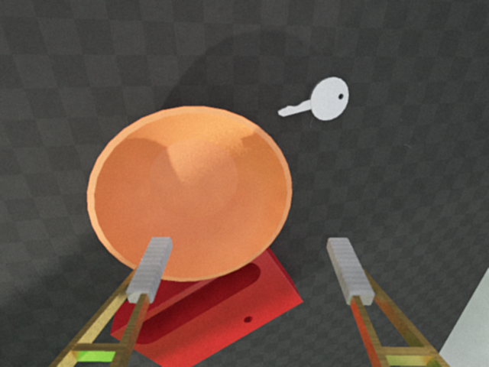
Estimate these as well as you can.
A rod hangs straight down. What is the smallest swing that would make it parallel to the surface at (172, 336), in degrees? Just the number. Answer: 89
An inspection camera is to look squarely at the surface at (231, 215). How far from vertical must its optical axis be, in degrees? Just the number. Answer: 40
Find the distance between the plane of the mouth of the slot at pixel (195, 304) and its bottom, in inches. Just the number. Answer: 0.9
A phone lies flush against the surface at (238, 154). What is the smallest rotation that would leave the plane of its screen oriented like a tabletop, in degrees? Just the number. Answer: 36
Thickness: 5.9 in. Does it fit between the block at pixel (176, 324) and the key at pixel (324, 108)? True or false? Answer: false
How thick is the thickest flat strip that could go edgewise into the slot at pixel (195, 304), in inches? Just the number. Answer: 1.0
